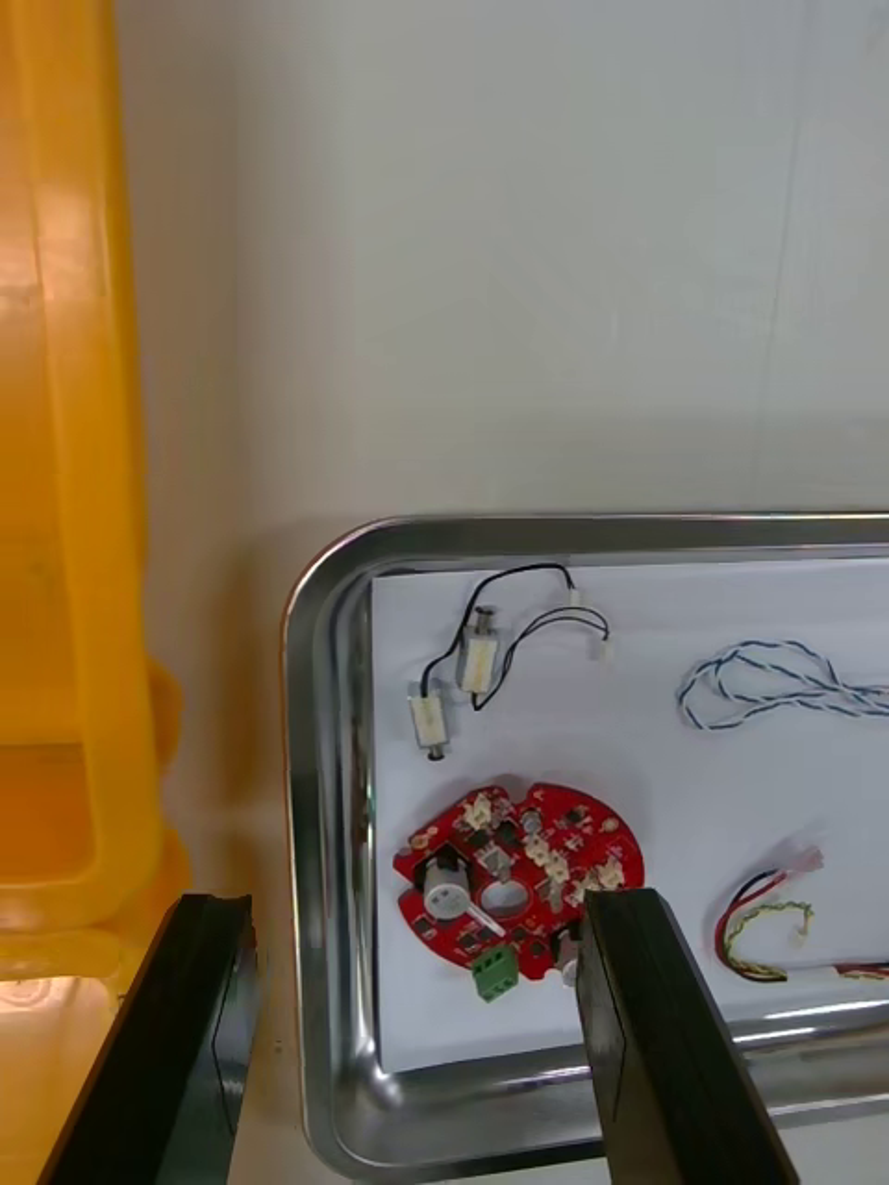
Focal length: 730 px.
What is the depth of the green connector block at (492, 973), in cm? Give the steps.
True size ≈ 1.7 cm
Edge pixels: (475, 982), (515, 963)
Size in pixels = √((515 - 475)² + (982 - 963)²) = 44 px
Depth = focal length · true size / size in pixels = 730 · 1.7 / 44 = 28.2 cm
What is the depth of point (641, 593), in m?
0.26
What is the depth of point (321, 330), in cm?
22.0
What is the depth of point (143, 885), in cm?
18.4
